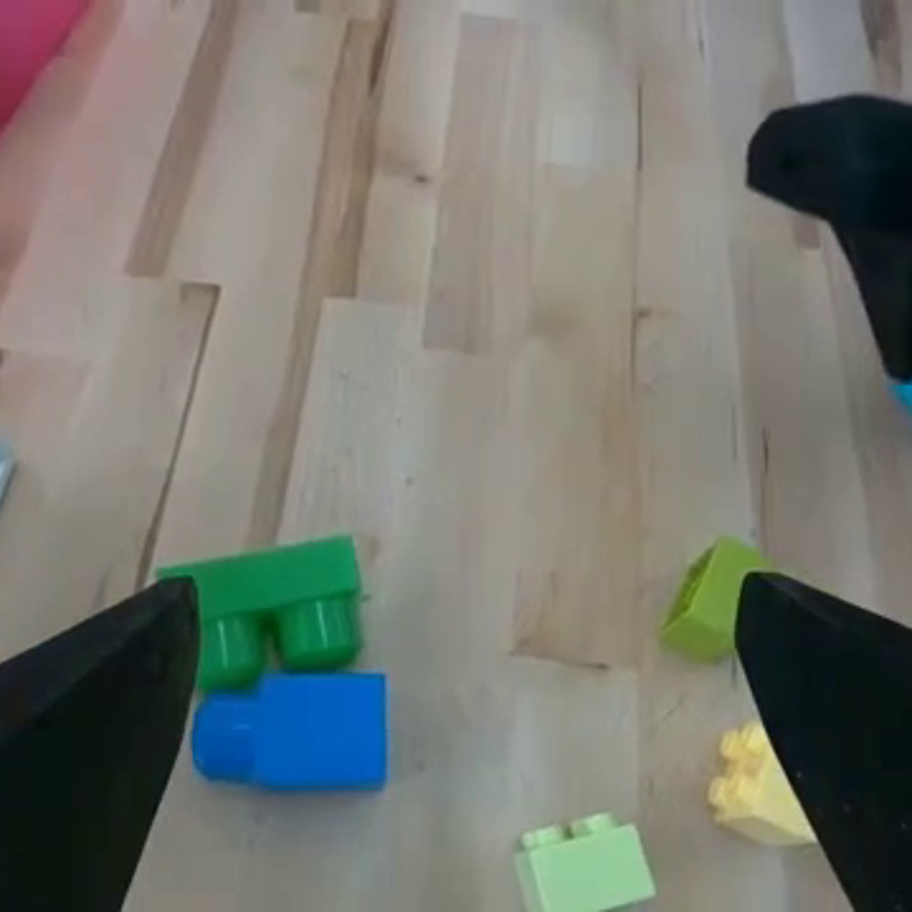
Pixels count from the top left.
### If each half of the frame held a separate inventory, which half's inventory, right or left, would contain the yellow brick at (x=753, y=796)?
right

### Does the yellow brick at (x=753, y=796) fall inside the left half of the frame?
no

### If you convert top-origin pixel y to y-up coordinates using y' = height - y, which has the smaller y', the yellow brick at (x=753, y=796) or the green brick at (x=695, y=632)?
the yellow brick

